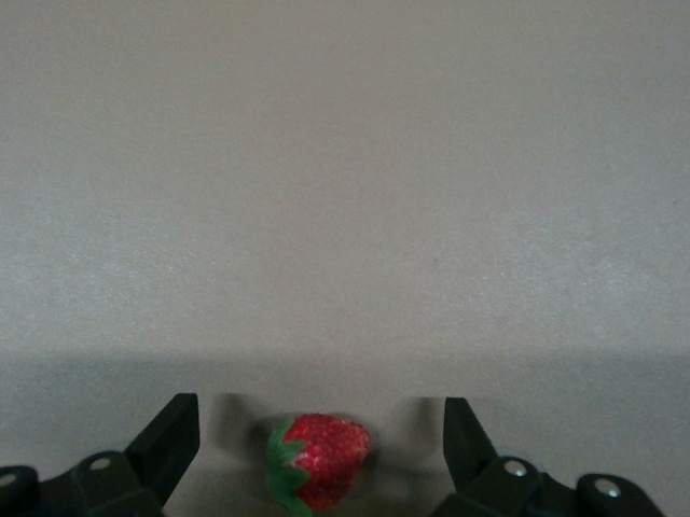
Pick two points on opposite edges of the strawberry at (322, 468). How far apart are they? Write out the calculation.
Physical size ≈ 3.1 cm
Opposite edges: (269, 441), (352, 483)
Apparent size = √((352 - 269)² + (483 - 441)²) = 93 px
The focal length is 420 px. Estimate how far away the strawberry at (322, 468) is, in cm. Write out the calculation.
Depth = focal length · physical size / apparent size = 420 · 3.1 / 93 = 14.0 cm
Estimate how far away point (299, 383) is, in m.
0.156
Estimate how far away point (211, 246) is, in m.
0.165
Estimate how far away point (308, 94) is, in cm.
17.5
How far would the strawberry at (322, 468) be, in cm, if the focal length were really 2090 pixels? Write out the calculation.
Depth = focal length · physical size / apparent size = 2090 · 3.1 / 93 = 69.7 cm
